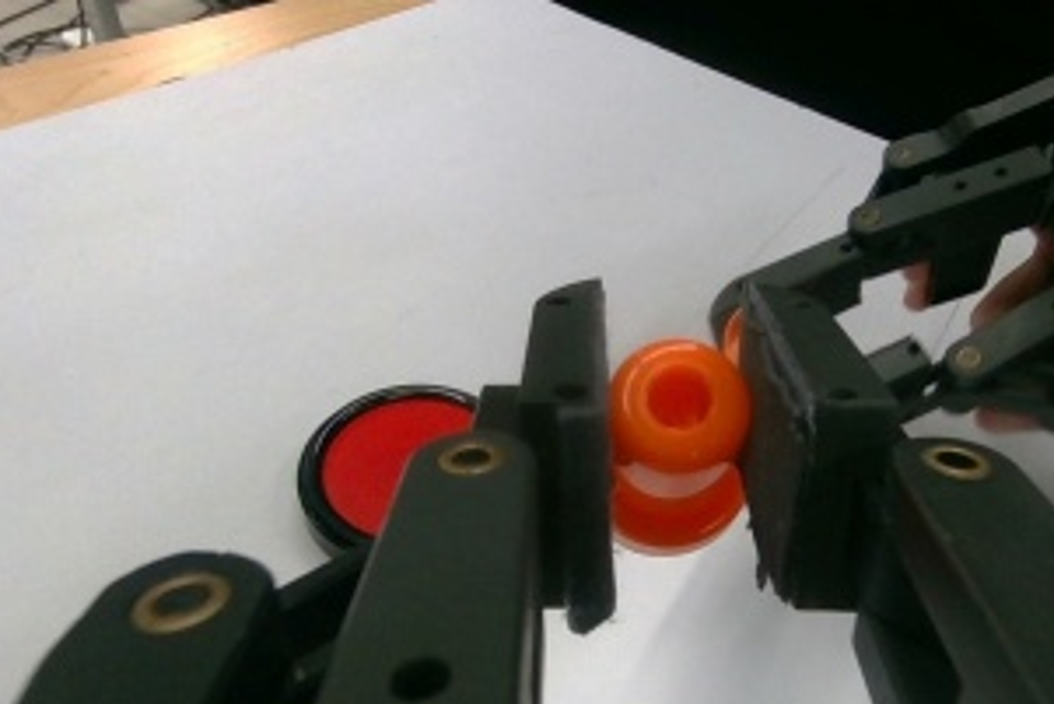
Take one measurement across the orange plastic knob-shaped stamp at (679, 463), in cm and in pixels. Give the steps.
True span ≈ 2.9 cm
Edge pixels: (679, 341), (679, 551)
Span in the image = 551 − 341 = 210 px
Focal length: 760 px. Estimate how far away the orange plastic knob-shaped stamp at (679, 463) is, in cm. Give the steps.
Distance = focal length × true span / span in the image = 760 × 2.9 / 210 = 10.5 cm
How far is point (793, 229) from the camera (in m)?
0.384
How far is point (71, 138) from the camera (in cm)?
33.1
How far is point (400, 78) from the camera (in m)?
0.424
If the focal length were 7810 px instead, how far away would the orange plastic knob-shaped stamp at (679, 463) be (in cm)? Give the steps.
Distance = focal length × true span / span in the image = 7810 × 2.9 / 210 = 107.9 cm
